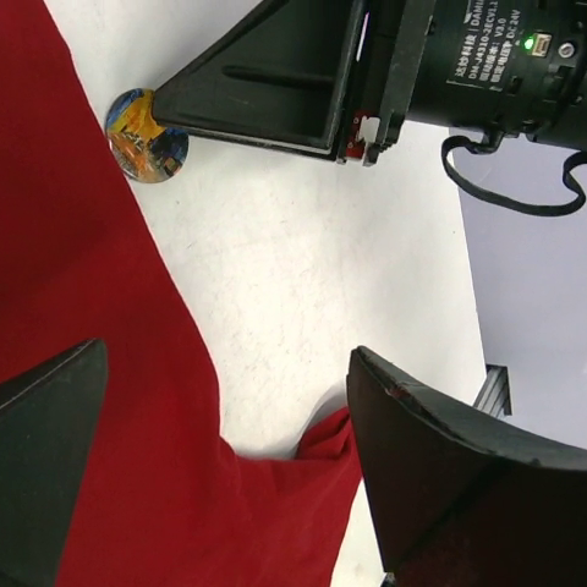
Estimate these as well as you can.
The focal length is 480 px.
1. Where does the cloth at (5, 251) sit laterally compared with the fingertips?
8.9 centimetres left
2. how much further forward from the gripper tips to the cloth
about 5.2 centimetres
